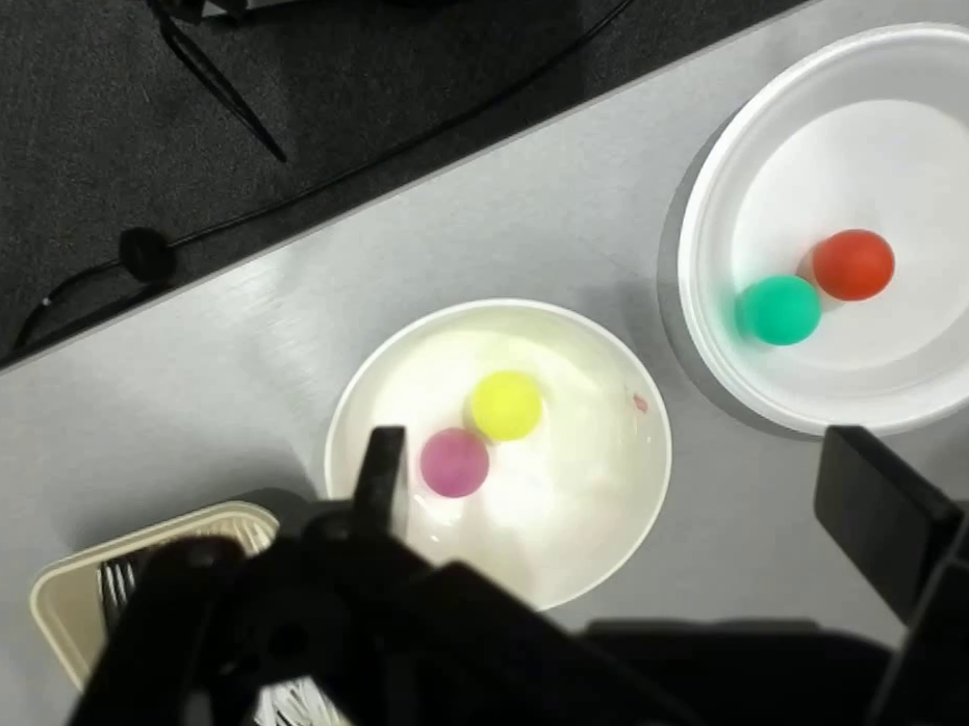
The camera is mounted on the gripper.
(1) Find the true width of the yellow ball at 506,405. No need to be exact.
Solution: The yellow ball at 506,405 is roughly 4 centimetres across.
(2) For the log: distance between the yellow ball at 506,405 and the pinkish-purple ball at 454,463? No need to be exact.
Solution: The distance from the yellow ball at 506,405 to the pinkish-purple ball at 454,463 is 5 centimetres.
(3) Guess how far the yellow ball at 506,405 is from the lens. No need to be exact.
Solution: From the viewpoint of this photo, the yellow ball at 506,405 is 41 centimetres away.
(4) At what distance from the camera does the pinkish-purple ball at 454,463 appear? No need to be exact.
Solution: The camera depth at the pinkish-purple ball at 454,463 is 43 centimetres.
